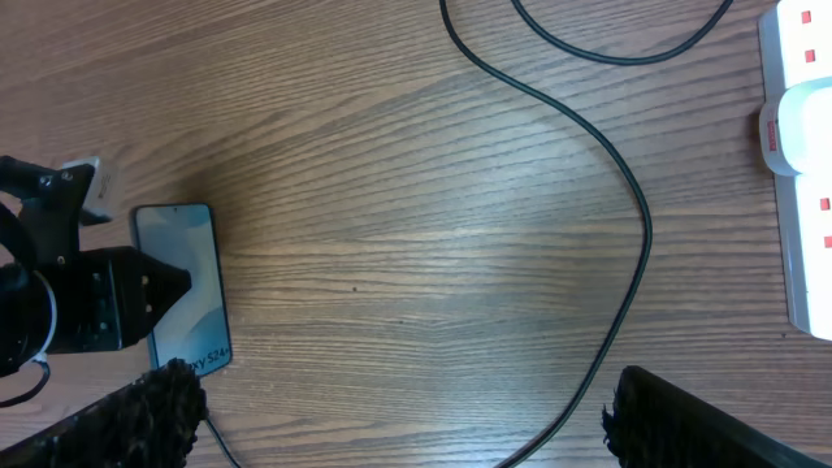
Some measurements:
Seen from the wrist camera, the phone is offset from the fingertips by 0.206 m left.
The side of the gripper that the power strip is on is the right.
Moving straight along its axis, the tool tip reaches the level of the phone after 0.253 m.
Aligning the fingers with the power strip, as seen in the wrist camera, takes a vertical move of 0.079 m up.
